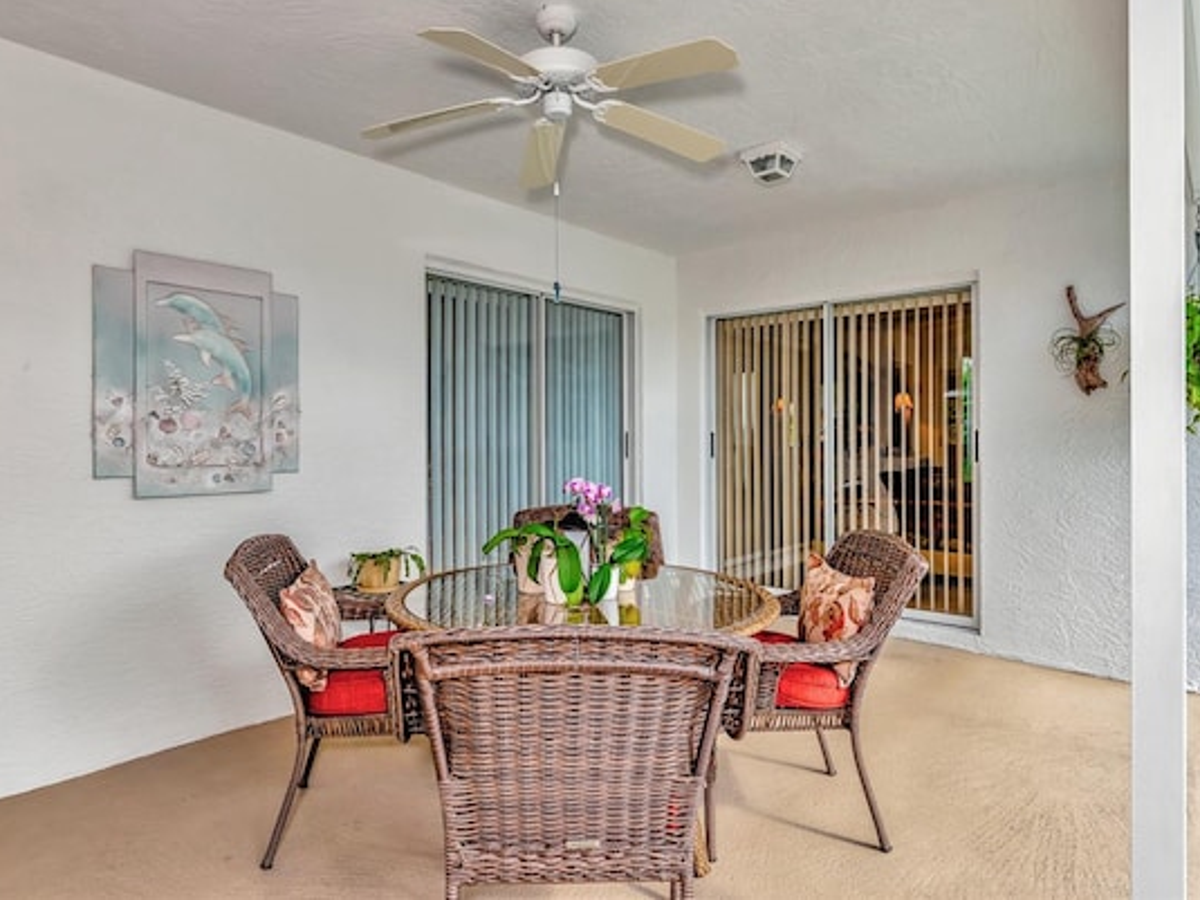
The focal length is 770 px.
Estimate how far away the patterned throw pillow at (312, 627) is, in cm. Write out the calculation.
Edge pixels: (300, 571), (328, 682)
True span ≈ 33.8 cm
Apparent span = √((328 - 300)² + (682 - 571)²) = 114 px
Distance from the camera = focal length × true span / apparent span = 770 × 33.8 / 114 = 228.3 cm
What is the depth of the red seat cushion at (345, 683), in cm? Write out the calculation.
Edge pixels: (305, 689), (387, 688)
True span ≈ 23.3 cm
Apparent span = √((387 - 305)² + (689 - 688)²) = 82 px
Distance from the camera = focal length × true span / apparent span = 770 × 23.3 / 82 = 218.8 cm
